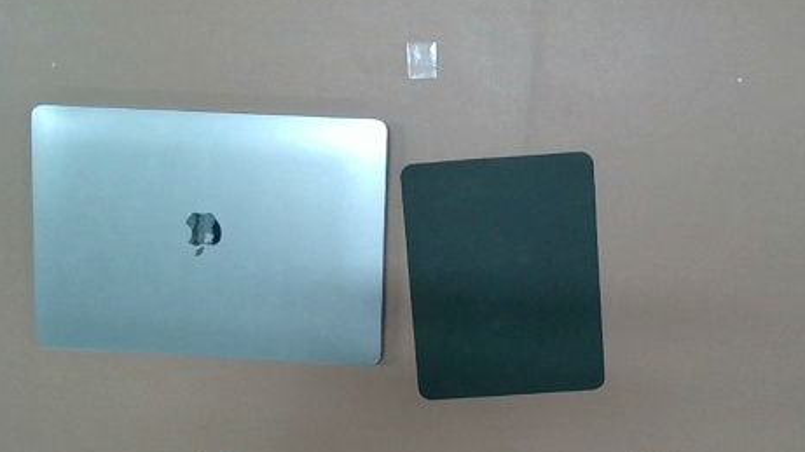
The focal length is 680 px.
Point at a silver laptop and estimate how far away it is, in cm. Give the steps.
Pixel: (201, 234)
Edge pixels: (34, 227), (383, 242)
Span in the image = √((383 - 34)² + (242 - 227)²) = 349 px
Physical span ≈ 30.5 cm
Depth = focal length · physical span / span in the image = 680 · 30.5 / 349 = 59.4 cm
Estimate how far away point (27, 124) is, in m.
0.58
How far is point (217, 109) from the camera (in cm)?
57.6
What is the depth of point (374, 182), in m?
0.57
